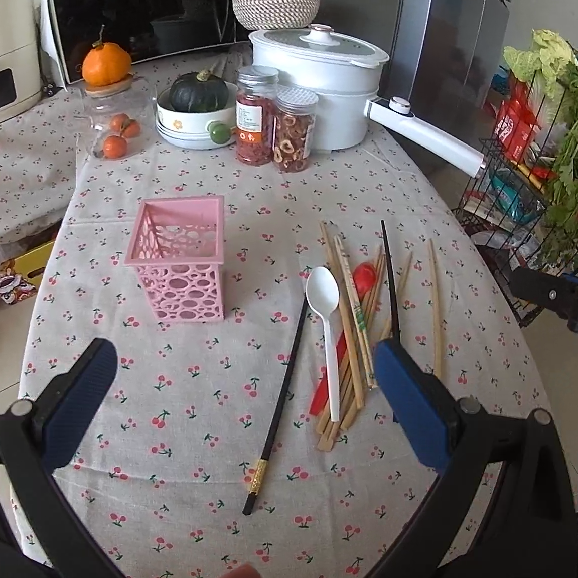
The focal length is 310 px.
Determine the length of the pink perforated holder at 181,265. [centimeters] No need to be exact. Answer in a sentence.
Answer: That's around 12 cm.
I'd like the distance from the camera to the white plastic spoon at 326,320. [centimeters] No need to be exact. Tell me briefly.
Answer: 28 cm from the camera.
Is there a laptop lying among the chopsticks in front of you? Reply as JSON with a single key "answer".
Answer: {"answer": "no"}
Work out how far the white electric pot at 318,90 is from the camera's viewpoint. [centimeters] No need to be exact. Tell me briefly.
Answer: Looks like 39 cm.
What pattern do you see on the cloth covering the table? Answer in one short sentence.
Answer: The cloth has small red cherry-like motifs scattered over a pale background.
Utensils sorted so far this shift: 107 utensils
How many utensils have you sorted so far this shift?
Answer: 107 utensils
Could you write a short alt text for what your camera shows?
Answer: A robot gripper reaches over a patterned table with utensils, a pink basket, jars and a white pot.
